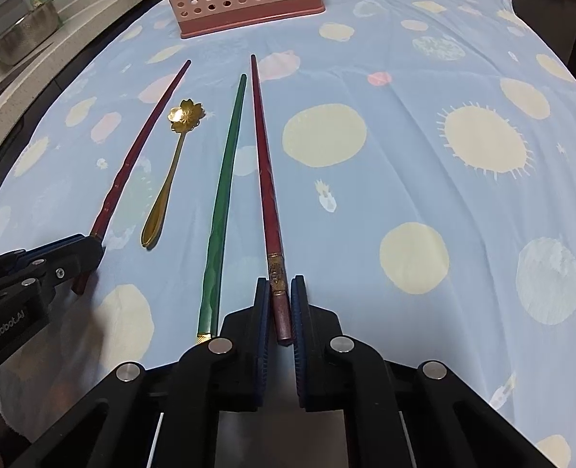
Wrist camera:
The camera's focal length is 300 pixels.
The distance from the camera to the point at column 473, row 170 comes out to 14cm.
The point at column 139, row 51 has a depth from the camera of 31cm.
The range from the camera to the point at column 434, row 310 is 11cm.
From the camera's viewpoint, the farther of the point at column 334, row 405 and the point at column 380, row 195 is the point at column 380, row 195.
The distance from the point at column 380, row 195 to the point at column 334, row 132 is 5cm.
